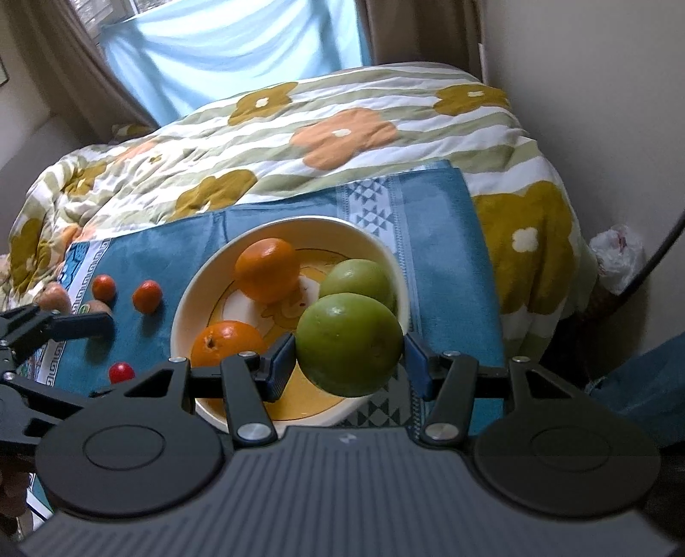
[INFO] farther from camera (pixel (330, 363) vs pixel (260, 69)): Pixel (260, 69).
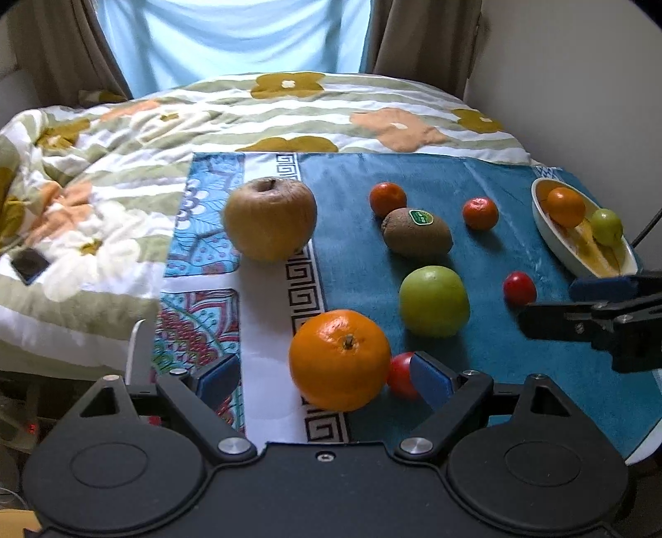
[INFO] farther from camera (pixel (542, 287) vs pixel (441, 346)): Pixel (542, 287).
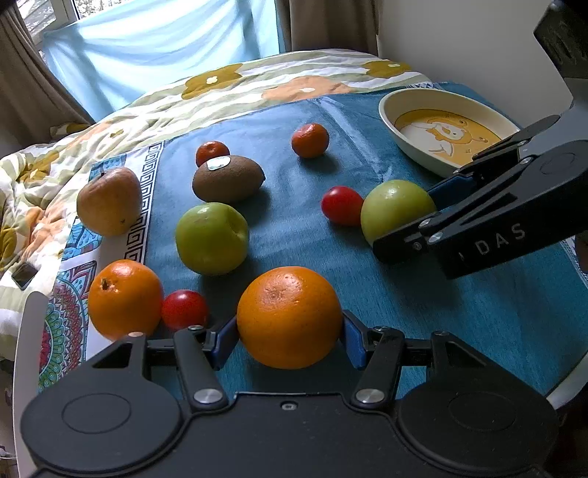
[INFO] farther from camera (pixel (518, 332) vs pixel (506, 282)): Pixel (506, 282).
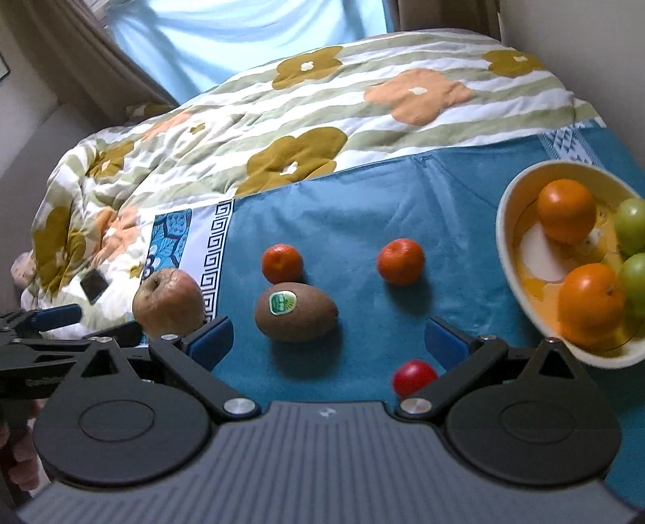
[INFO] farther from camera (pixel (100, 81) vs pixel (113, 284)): Pixel (100, 81).
